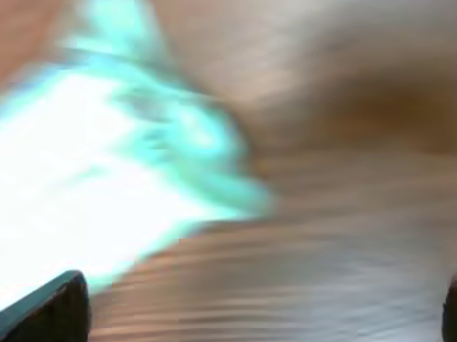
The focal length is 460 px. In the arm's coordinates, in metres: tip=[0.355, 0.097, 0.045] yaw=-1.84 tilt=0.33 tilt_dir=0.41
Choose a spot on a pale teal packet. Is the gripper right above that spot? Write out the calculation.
Pale teal packet: at (87, 203)
Where the gripper would land: (299, 210)
Gap right in the image ≈ -0.078 m
Gap up in the image ≈ -0.004 m
Image right, in the arm's axes = (cos(yaw), sin(yaw)) = (cos(-1.84), sin(-1.84)) = (-0.266, -0.964)
Image up, in the arm's axes = (-sin(yaw), cos(yaw)) = (0.964, -0.266)
Move = gap right × image right + gap up × image up = -0.078 × (-0.266, -0.964) + (-0.004) × (0.964, -0.266) = (0.017, 0.076) m
Target = tip + move = (0.355, 0.097) + (0.017, 0.076) = (0.372, 0.173) m
Distance to move = √(0.017² + 0.076²) = 0.078 m
Lined up (within 0.02 m)? 0.078 ≥ 0.02, so no
